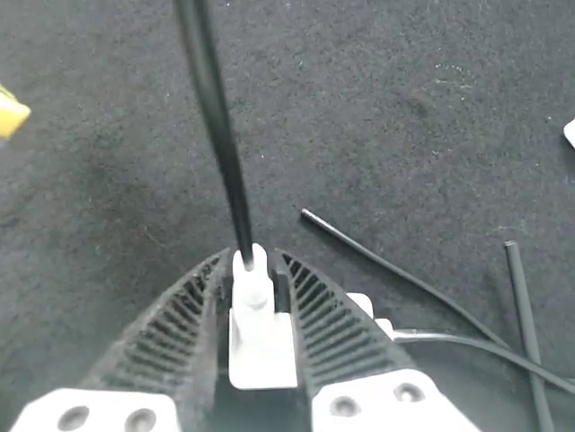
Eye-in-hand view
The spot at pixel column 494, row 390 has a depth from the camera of 15.2 centimeters.
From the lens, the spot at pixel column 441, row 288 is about 16.1 centimeters away.
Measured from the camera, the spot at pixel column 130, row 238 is 15.7 centimeters away.
